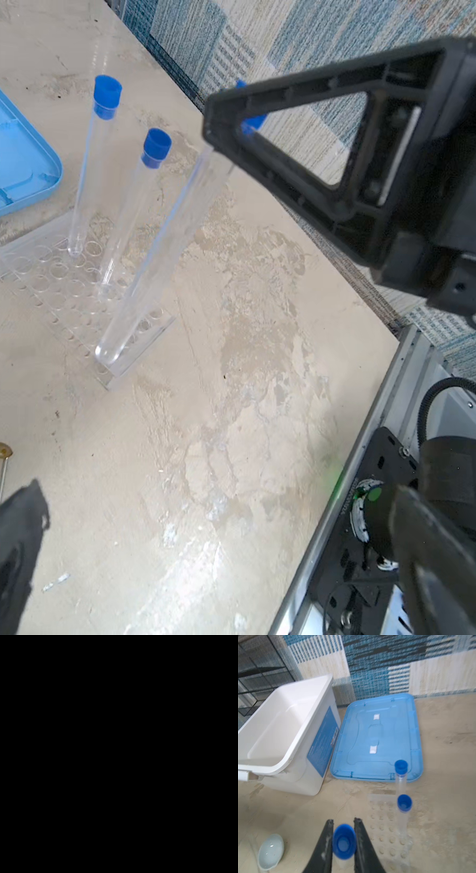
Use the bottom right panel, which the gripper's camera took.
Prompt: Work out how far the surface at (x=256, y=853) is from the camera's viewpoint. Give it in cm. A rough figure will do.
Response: 31 cm.

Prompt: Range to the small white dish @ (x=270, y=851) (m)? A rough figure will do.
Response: 0.30 m.

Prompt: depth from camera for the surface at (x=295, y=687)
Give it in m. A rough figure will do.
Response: 0.44 m.

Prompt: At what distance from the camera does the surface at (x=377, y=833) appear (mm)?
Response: 287 mm.

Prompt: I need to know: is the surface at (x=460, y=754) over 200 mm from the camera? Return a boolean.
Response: True

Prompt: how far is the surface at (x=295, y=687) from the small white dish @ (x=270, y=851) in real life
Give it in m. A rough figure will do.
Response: 0.46 m.

